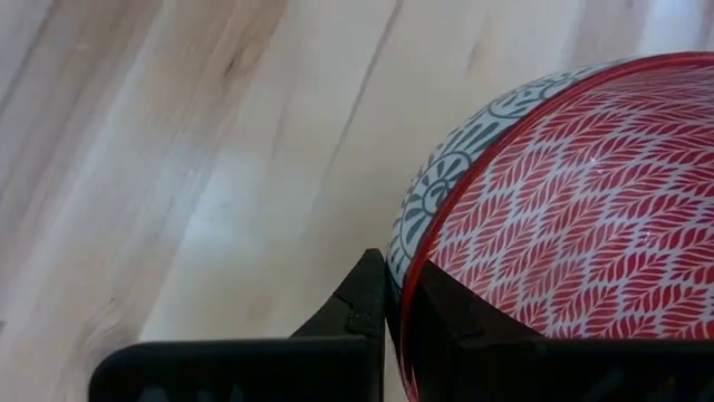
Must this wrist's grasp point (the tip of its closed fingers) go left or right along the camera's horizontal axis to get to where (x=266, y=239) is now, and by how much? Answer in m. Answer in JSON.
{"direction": "left", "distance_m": 0.052}

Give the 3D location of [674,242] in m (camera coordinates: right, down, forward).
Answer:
(0.109, 0.013, 0.124)

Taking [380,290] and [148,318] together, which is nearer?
[380,290]

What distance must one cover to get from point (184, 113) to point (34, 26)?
0.211 feet

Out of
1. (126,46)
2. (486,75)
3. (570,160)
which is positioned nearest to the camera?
(570,160)

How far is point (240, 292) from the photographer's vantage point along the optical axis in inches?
6.24

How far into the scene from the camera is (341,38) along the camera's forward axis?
0.17 meters

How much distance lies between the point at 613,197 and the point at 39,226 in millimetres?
217

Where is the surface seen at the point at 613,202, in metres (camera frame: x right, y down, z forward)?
(0.086, -0.001, 0.121)

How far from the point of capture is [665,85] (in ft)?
0.33

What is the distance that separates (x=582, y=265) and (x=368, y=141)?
0.10m

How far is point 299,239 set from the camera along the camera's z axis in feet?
0.53

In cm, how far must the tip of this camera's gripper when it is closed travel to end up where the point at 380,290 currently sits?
3.3

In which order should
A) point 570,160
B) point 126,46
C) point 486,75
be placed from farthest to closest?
point 486,75 → point 126,46 → point 570,160

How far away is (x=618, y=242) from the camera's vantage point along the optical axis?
12.5cm

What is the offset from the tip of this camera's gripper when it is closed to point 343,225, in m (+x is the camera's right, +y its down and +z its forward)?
(-0.018, -0.010, 0.056)

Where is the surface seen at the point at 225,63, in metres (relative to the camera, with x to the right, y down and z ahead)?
(-0.059, -0.062, 0.157)

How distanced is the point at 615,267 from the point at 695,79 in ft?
0.21

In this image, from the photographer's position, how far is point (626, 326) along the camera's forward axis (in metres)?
0.13

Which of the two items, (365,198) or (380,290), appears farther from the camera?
(365,198)

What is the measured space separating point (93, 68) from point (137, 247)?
0.251 feet

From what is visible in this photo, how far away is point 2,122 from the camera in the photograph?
0.457 ft

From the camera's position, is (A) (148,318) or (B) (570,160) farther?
(A) (148,318)

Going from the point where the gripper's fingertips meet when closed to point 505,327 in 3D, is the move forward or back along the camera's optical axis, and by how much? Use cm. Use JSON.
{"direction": "back", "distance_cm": 4.8}

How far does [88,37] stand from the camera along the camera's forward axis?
14.8cm

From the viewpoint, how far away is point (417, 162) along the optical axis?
0.572ft

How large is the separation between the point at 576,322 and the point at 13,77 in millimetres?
232
